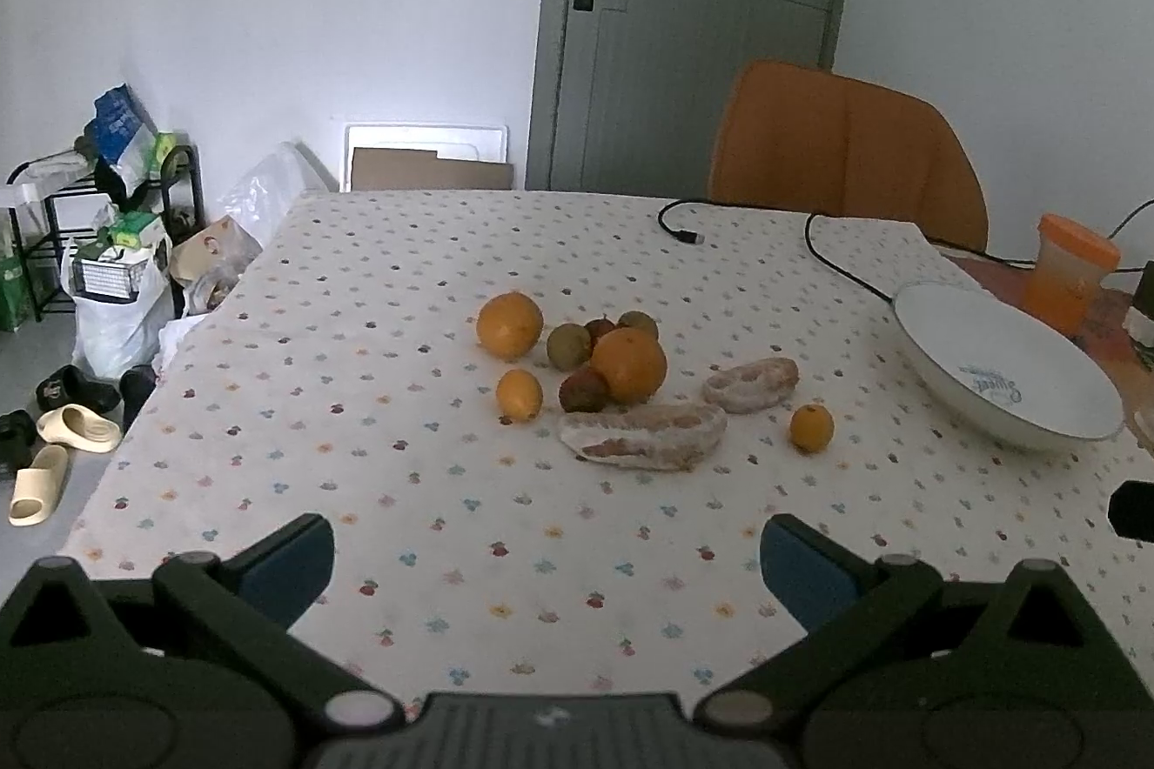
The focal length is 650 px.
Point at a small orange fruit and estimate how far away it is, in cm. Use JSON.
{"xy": [512, 321], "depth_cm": 36.7}
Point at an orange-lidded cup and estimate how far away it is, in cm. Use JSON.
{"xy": [1077, 257], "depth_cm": 47.9}
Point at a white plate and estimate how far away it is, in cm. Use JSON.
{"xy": [995, 364], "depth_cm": 42.6}
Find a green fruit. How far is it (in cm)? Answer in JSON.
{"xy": [569, 344], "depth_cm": 36.8}
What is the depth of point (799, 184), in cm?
83.5
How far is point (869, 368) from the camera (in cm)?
41.0
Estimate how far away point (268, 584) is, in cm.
10.5
